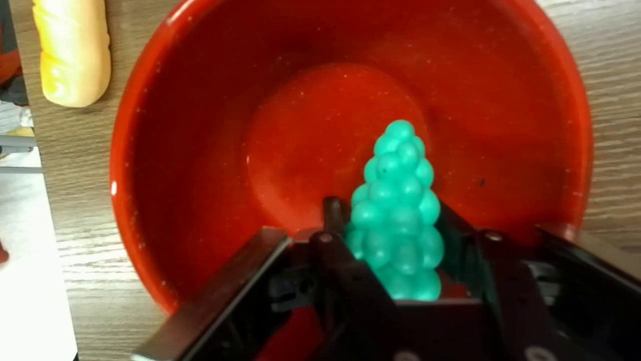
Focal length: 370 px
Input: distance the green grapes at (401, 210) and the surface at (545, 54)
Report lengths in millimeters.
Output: I get 71 millimeters.
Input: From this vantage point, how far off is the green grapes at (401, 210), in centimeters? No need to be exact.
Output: Around 14 centimeters.
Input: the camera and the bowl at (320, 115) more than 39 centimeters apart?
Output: No
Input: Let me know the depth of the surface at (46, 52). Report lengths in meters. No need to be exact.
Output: Around 0.20 meters.
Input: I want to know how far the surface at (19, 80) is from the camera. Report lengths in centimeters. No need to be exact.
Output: 91 centimeters or so.
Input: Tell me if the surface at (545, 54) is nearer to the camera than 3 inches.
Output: No
